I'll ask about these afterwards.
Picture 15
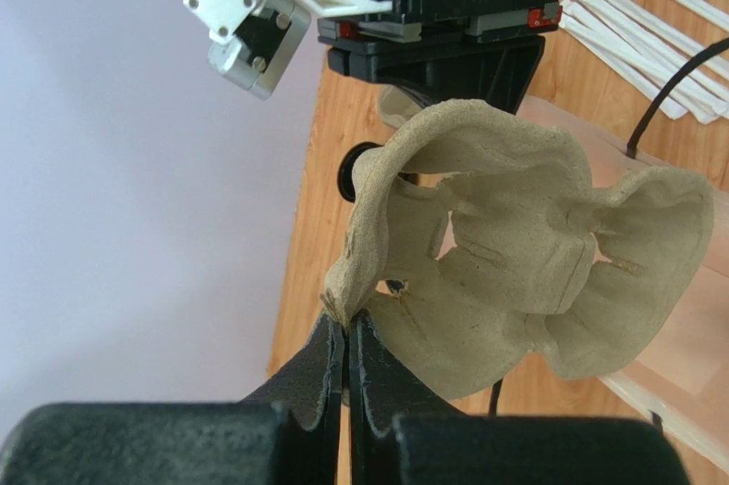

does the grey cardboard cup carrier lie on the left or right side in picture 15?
right
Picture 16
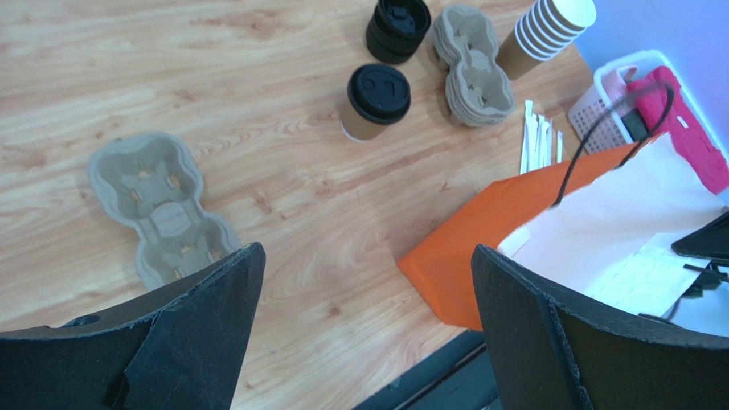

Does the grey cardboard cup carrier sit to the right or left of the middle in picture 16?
left
